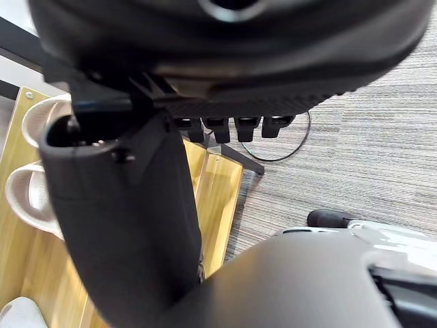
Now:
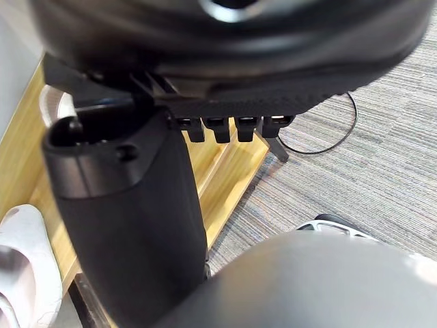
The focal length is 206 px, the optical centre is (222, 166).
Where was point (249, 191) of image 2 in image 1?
[239, 211]
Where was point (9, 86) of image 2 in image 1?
out of view
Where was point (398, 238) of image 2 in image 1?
[387, 211]
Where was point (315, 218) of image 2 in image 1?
[308, 217]
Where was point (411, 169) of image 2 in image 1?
[374, 145]
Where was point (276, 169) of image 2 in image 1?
[257, 182]
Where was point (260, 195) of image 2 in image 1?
[251, 212]
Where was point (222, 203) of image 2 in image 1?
[217, 232]
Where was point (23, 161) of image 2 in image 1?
[5, 255]
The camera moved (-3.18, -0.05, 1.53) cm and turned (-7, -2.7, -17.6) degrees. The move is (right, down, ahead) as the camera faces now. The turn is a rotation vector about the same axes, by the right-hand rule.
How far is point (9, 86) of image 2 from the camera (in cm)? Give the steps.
Match in image 1: out of view, so can't triangulate
Estimated depth ≈ 31.4 cm
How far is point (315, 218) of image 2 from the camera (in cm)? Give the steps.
Match in image 1: (308, 217)
Lens distortion: small
Without the rotation = (308, 217) rotated by (7, 2.7, 17.6) degrees = (301, 217)
Parallax in x = 301 − 315 = -14 px
Pixels from centre = 301 − 222 = 79 px
Depth = (focal length × move right − pixels from centre × move ahead) ÷ parallax = (206 × (-3.18) − 79 × 1.53) ÷ (-14) = (-655.08 − 120.87) ÷ (-14) = -775.95 ÷ (-14) = 55.4 cm
